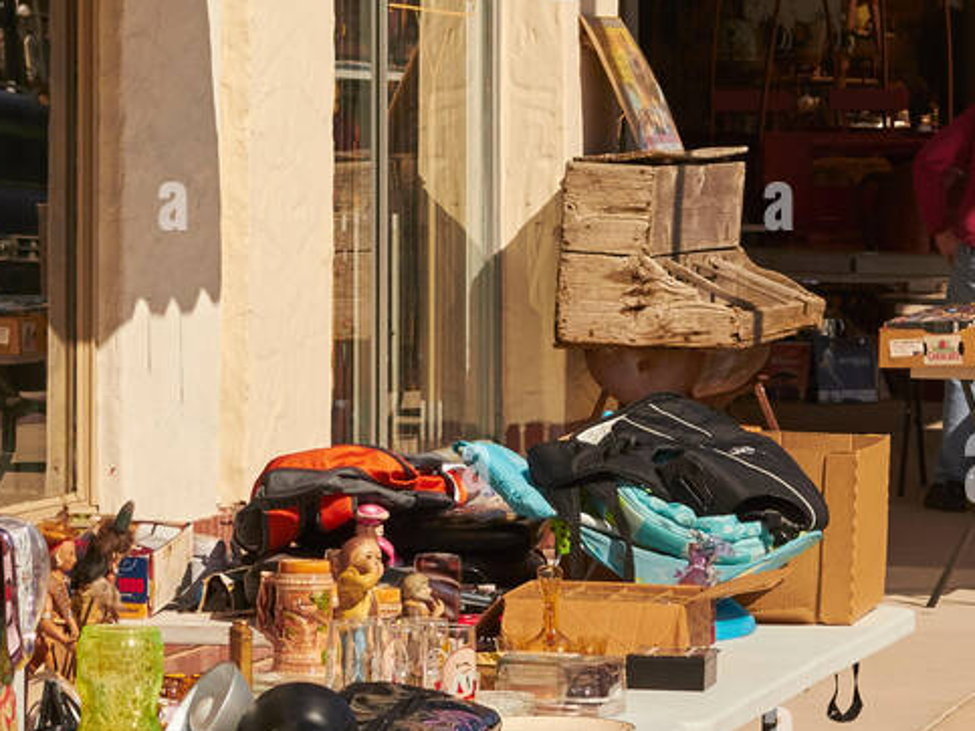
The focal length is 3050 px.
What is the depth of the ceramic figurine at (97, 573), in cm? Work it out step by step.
Opposite edges: (124, 503), (100, 623)
Actual span ≈ 24.0 cm
Span in pixels = √((124 - 100)² + (623 - 503)²) = 122 px
Distance = focal length · actual span / span in pixels = 3050 · 24.0 / 122 = 600.0 cm
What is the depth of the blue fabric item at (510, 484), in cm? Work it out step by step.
Opposite edges: (471, 440), (550, 518)
Actual span ≈ 24.5 cm
Span in pixels = √((550 - 471)² + (518 - 440)²) = 111 px
Distance = focal length · actual span / span in pixels = 3050 · 24.5 / 111 = 673.2 cm
